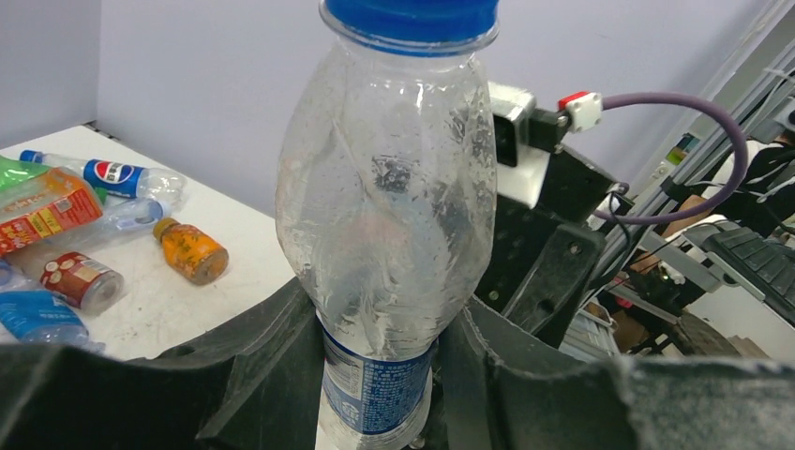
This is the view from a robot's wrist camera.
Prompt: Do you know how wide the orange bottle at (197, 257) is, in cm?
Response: About 6.9 cm

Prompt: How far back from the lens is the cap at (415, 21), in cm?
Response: About 6.4 cm

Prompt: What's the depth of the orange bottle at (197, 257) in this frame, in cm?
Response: About 58.2 cm

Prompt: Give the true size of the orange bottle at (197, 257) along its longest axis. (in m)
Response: About 0.126 m

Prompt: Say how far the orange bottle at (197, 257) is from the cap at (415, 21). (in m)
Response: About 0.598 m

